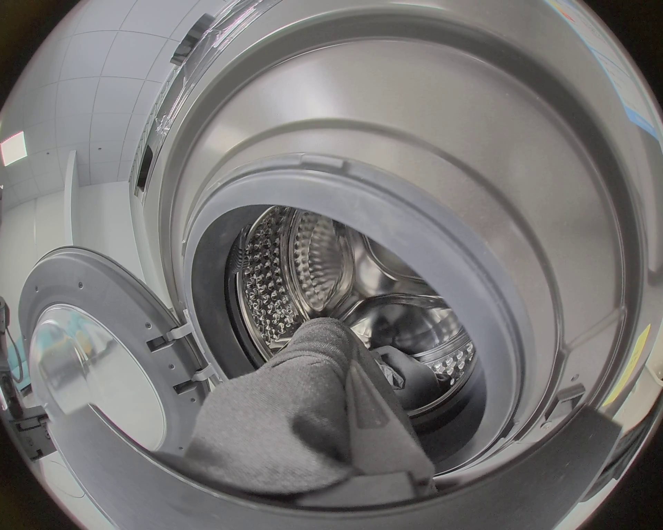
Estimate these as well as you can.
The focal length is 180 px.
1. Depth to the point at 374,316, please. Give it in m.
About 0.456 m from the camera.
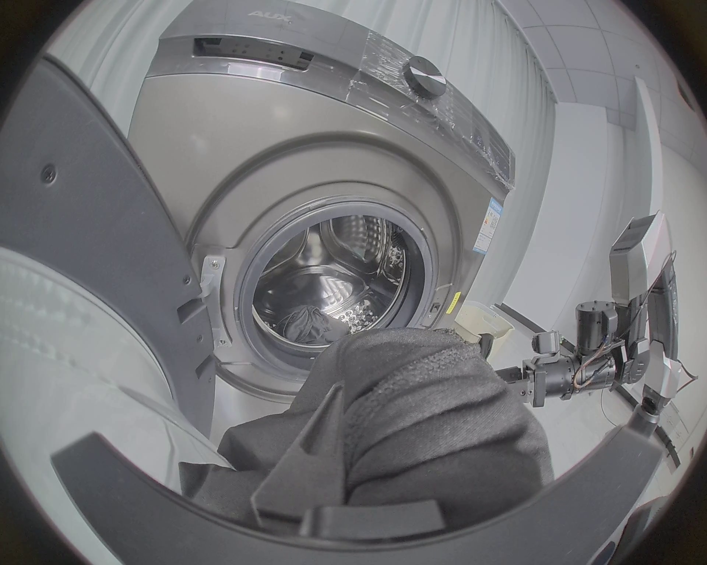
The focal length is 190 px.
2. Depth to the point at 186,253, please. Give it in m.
About 0.124 m from the camera.
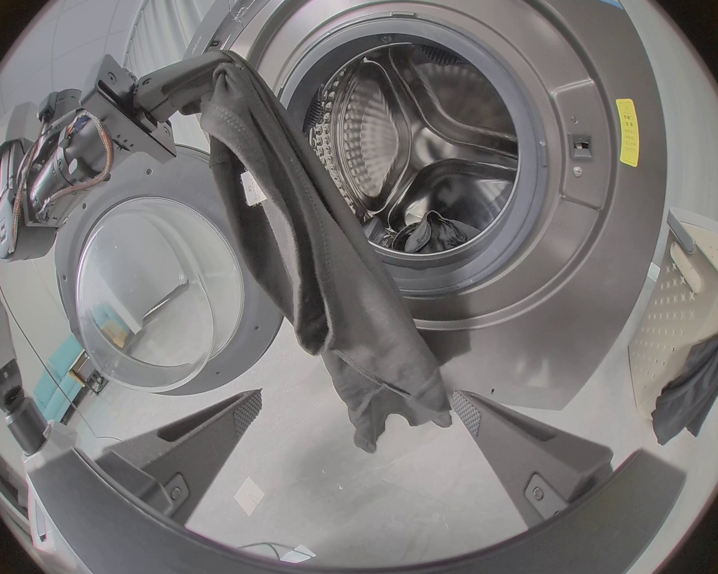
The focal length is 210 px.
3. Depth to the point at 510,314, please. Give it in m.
About 0.222 m from the camera.
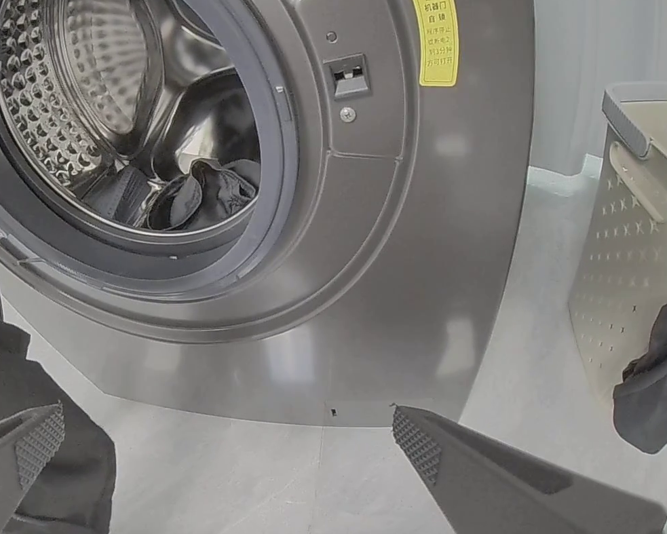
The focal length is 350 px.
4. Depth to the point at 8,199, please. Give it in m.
About 0.245 m from the camera.
